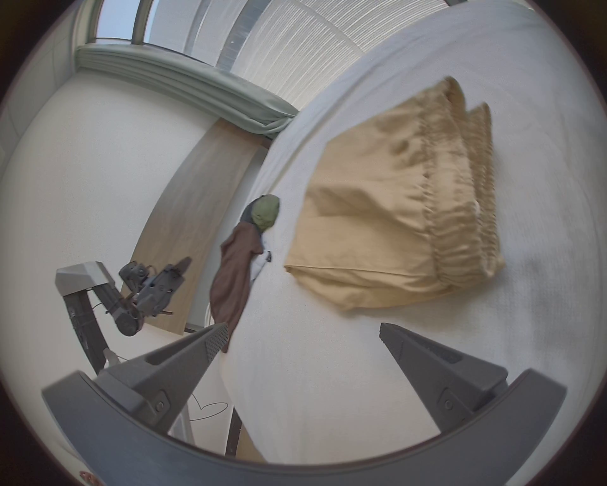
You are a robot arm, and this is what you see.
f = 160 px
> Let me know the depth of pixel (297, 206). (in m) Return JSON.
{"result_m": 0.351}
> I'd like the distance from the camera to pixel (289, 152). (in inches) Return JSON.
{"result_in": 24.2}
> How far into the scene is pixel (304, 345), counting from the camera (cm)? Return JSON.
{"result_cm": 18.9}
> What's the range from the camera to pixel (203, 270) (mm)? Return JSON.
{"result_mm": 817}
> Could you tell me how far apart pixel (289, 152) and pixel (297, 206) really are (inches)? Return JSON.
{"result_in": 15.5}
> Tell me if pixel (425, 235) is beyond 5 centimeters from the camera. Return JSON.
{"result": true}
